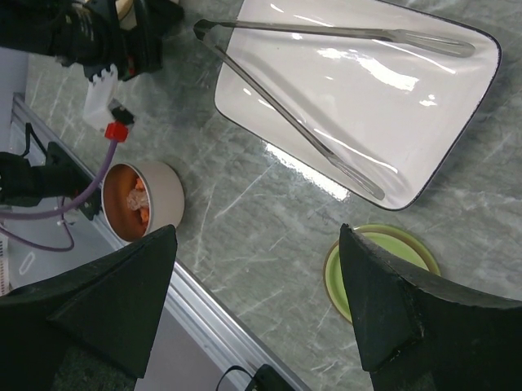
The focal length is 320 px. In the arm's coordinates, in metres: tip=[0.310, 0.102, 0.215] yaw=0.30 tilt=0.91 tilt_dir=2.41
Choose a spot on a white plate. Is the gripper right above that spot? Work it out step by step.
White plate: pixel (367, 107)
Going straight down, the gripper lands at: (368, 192)
Offset right in the picture ≈ -0.007 m
Offset up in the picture ≈ 0.078 m
Picture right, in the arm's axes = (cos(yaw), sin(yaw)) = (cos(0.30), sin(0.30)) = (0.955, 0.296)
Picture up, in the arm's axes = (-sin(yaw), cos(yaw)) = (-0.296, 0.955)
Move = offset right × picture right + offset up × picture up = -0.007 × (0.955, 0.296) + 0.078 × (-0.296, 0.955) = (-0.030, 0.072) m
Target = tip + move = (0.310, 0.102) + (-0.030, 0.072) = (0.280, 0.174) m
Distance to move = √((-0.030)² + 0.072²) = 0.078 m
Lined up (within 0.02 m)? 0.078 ≥ 0.02, so no
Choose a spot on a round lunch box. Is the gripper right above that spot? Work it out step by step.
Round lunch box: pixel (167, 191)
Going straight down, the gripper lands at: (368, 192)
Offset right in the picture ≈ -0.265 m
Offset up in the picture ≈ -0.017 m
Picture right, in the arm's axes = (cos(yaw), sin(yaw)) = (cos(0.30), sin(0.30)) = (0.955, 0.296)
Picture up, in the arm's axes = (-sin(yaw), cos(yaw)) = (-0.296, 0.955)
Move = offset right × picture right + offset up × picture up = -0.265 × (0.955, 0.296) + (-0.017) × (-0.296, 0.955) = (-0.248, -0.095) m
Target = tip + move = (0.310, 0.102) + (-0.248, -0.095) = (0.062, 0.007) m
Distance to move = √((-0.248)² + (-0.095)²) = 0.266 m
Lined up (within 0.02 m)? 0.266 ≥ 0.02, so no
